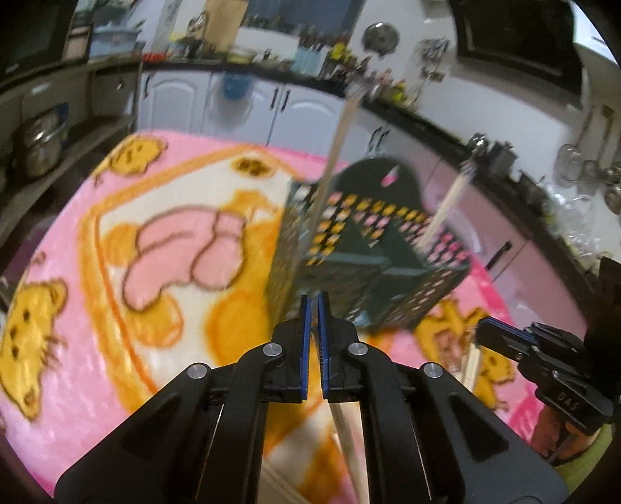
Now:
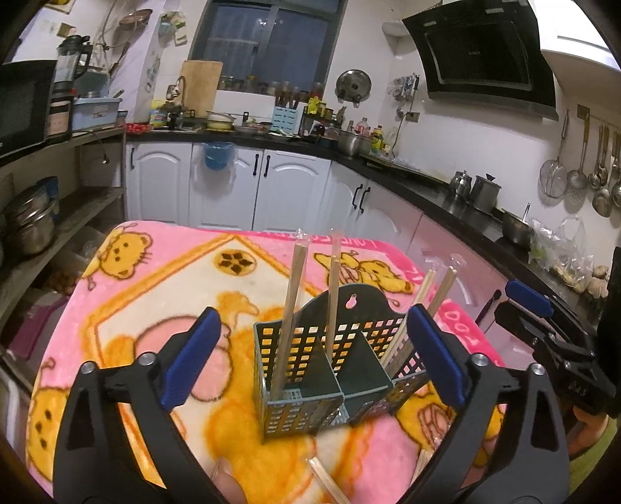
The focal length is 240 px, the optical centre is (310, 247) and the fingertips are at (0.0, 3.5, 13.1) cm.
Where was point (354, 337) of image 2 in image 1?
[384, 225]
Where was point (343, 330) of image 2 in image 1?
[377, 212]
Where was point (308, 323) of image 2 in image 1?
[348, 188]
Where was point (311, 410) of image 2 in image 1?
[344, 284]
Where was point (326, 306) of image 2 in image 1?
[366, 173]
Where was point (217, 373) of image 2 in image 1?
[228, 261]
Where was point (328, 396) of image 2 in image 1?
[368, 260]
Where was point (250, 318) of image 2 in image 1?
[267, 214]
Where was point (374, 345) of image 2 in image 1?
[404, 236]
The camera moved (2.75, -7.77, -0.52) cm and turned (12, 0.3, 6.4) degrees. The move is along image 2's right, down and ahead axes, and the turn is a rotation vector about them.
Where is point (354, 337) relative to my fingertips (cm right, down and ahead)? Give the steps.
Same point in image 1: (384, 225)
Lens distortion: too large to triangulate
Depth ≈ 24.1 cm
Right of the camera ≈ 4.7 cm
Down from the camera ≈ 9.7 cm
Offset = (right, down, depth) − fingertips = (4.7, 9.7, 24.1) − (0.0, 3.5, 13.1) = (4.7, 6.2, 11.0) cm
If I closed now, would that point be between the fingertips? no
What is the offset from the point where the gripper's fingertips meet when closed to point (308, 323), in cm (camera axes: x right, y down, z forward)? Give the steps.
Same point in image 1: (348, 188)
Lens distortion: small
Corrected for the turn = (348, 188) rotated by (-12, -0.3, -6.4) degrees = (342, 236)
Parallax in y = 236 − 323 = -87 px
Pixels from centre = 236 − 247 = -11 px
Depth = (focal length × move down − pixels from centre × move ahead) ÷ parallax = (240 × (-7.77) − (-11) × (-0.52)) ÷ (-87) = (-1864.8 − 5.72) ÷ (-87) = -1870.52 ÷ (-87) = 21.5 cm
Right of the camera ≈ -0.2 cm
Down from the camera ≈ 7.1 cm
Offset = (right, down, depth) − fingertips = (-0.2, 7.1, 21.5) − (0.0, 3.5, 13.1) = (-0.2, 3.6, 8.4) cm
If I closed now, would that point be between the fingertips? no
